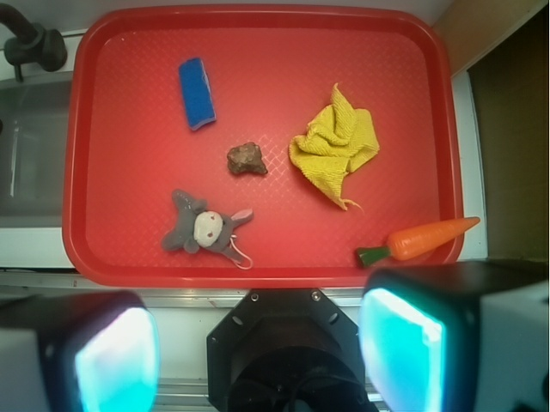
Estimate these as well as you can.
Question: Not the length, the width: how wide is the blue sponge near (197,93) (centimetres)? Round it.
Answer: 3 centimetres

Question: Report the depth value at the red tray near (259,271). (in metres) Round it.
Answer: 0.30 metres

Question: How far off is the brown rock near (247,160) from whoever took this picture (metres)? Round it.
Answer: 0.30 metres

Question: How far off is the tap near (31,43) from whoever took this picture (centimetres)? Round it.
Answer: 29 centimetres

